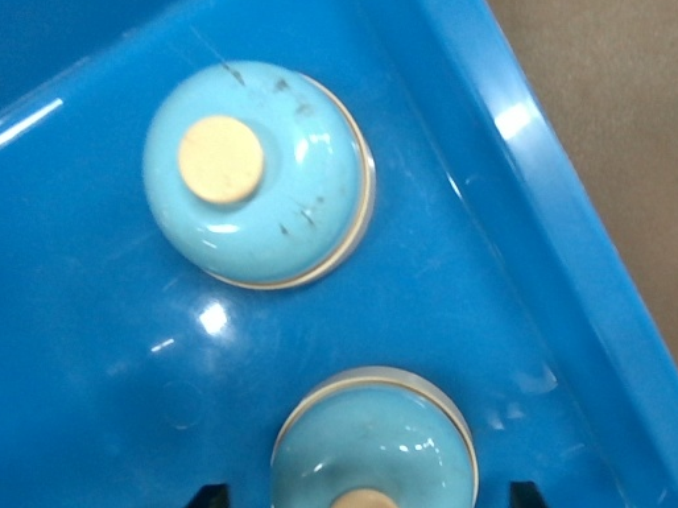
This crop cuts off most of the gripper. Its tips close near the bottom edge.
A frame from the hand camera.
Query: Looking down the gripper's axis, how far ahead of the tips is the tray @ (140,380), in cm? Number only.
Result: 1.3
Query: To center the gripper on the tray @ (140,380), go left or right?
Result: left
